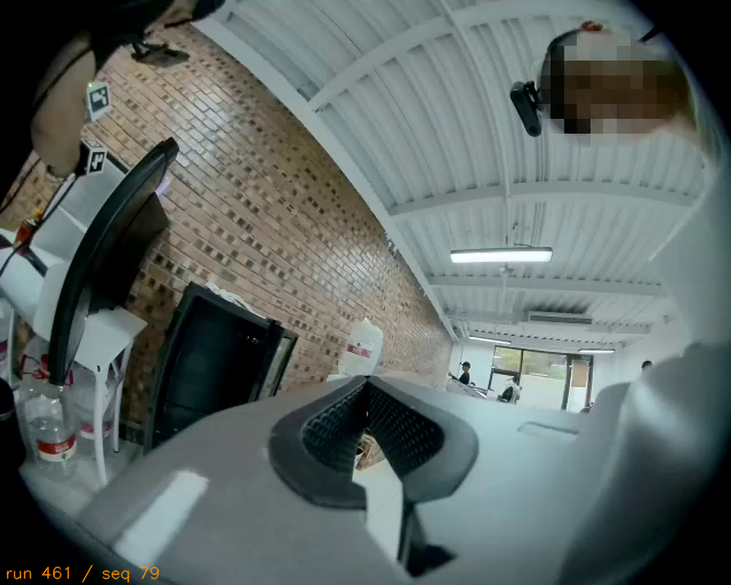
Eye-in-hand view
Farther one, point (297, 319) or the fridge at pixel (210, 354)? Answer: point (297, 319)
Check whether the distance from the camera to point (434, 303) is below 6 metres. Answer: Yes
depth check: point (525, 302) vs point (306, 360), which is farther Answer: point (525, 302)
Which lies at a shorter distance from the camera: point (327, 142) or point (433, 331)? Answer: point (327, 142)
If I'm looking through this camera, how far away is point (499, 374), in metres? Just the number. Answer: 4.04
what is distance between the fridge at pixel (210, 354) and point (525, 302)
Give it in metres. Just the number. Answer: 4.61
